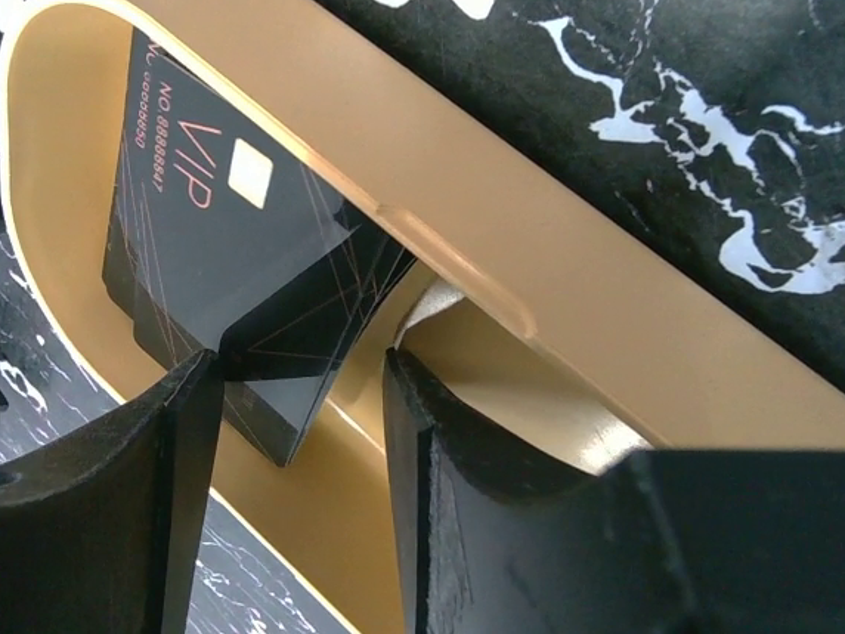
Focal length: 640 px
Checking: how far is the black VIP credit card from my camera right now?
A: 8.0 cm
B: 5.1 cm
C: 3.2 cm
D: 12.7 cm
D

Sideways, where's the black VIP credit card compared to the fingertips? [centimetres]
left by 0.8 cm

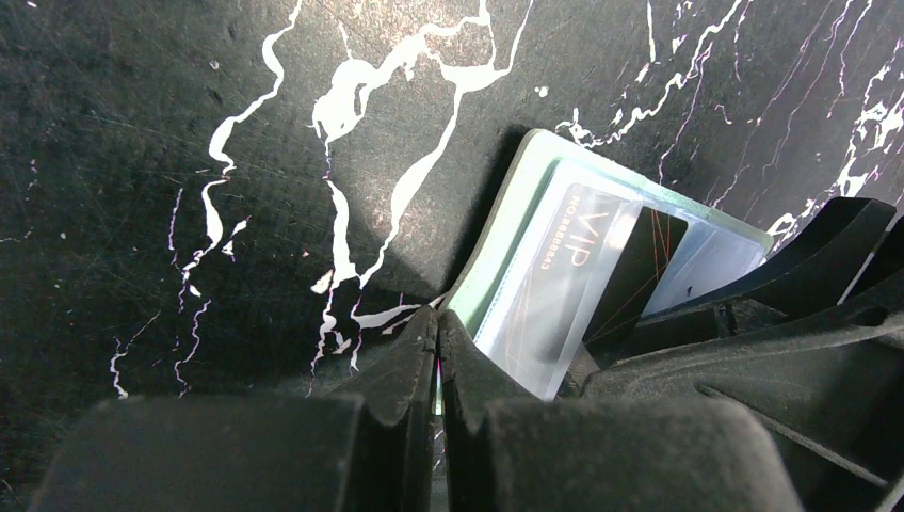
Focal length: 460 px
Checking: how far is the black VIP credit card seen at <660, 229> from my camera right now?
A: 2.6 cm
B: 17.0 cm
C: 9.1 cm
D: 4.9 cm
B

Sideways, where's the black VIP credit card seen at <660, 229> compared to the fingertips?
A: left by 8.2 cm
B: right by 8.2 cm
B

